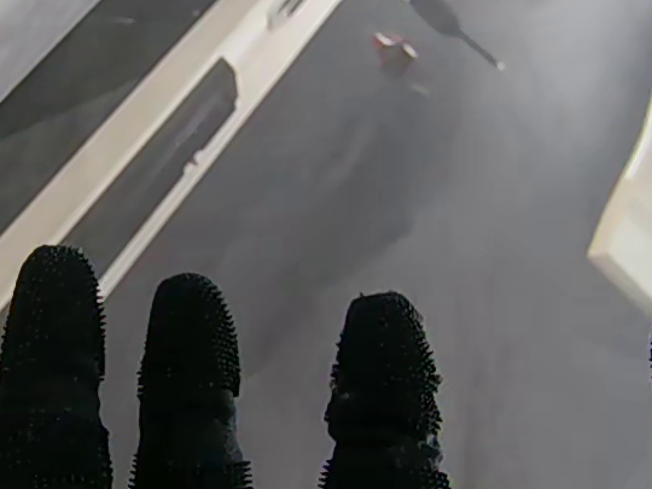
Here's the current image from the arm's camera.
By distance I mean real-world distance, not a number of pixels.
Between point <7, 292> and point <64, 213>, the distance is 86 mm.
Between point <355, 261> and point <605, 307>, the distance is 353 mm.
Between point <426, 79> and point <251, 92>, the distance is 237 mm.
In this image, the depth of point <64, 213> is roughly 534 mm.
Measured from the camera, point <355, 261> is 694 mm away.
